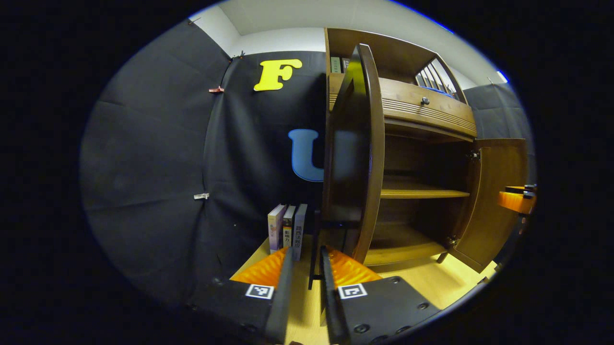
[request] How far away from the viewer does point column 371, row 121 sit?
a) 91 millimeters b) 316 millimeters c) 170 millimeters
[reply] a
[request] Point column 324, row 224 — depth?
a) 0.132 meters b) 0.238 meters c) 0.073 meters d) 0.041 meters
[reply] a
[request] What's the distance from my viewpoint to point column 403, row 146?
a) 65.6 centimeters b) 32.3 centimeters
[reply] a
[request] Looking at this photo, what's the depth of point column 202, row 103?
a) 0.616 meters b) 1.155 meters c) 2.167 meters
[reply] a
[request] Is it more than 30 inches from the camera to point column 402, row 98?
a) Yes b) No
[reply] b
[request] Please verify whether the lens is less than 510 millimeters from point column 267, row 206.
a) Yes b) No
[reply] b
